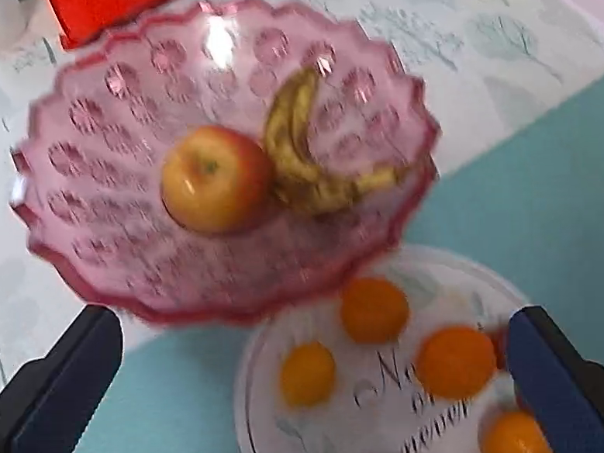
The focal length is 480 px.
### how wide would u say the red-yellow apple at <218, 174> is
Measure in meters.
Approximately 0.066 m.

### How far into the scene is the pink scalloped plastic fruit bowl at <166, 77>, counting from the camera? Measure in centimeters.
Approximately 37.3 cm.

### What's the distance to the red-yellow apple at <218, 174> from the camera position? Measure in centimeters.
Approximately 28.0 cm.

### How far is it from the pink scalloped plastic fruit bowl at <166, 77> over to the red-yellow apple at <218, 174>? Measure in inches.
Approximately 5.4 in.

